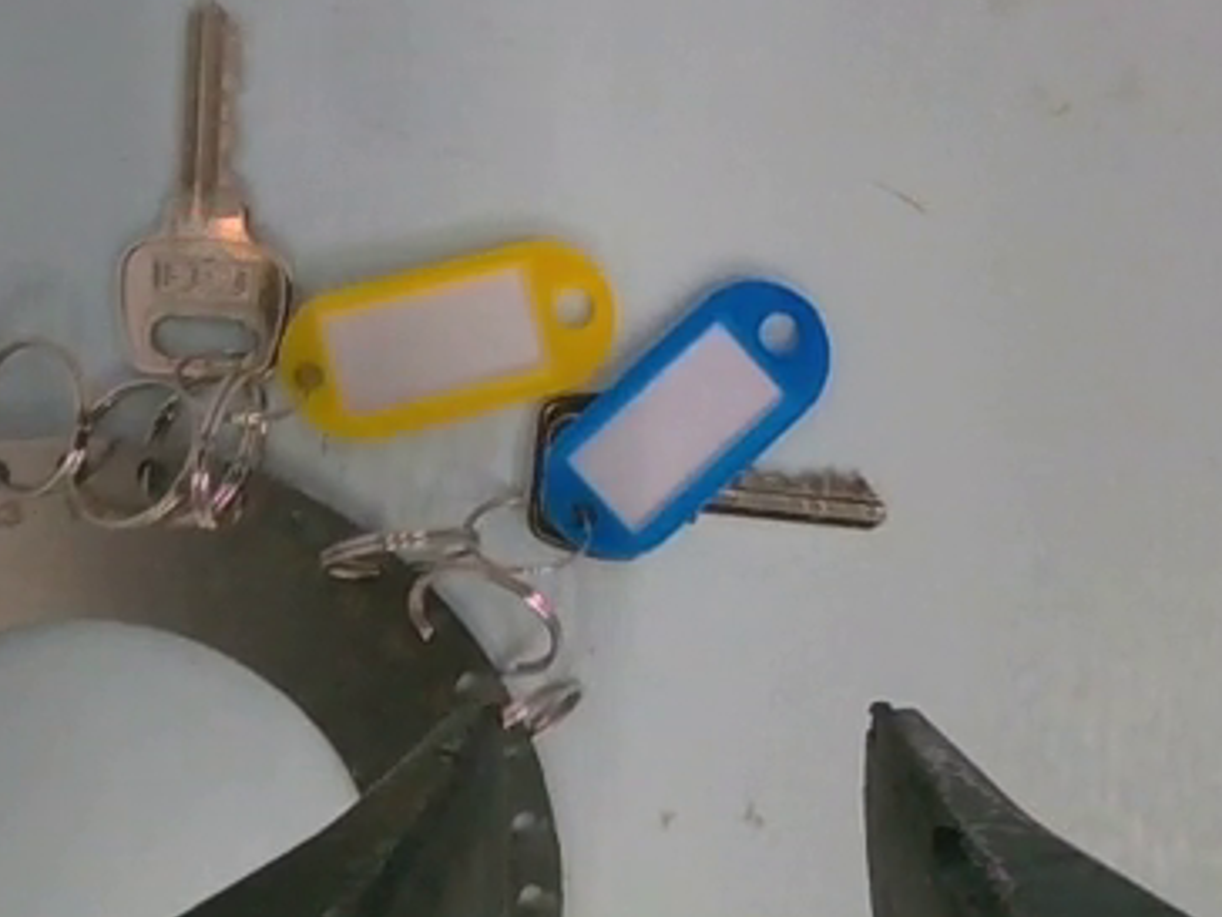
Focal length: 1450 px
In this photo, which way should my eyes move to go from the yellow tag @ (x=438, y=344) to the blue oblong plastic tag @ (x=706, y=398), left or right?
Right
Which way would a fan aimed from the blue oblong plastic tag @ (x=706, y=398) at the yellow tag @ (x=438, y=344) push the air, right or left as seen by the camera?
Left
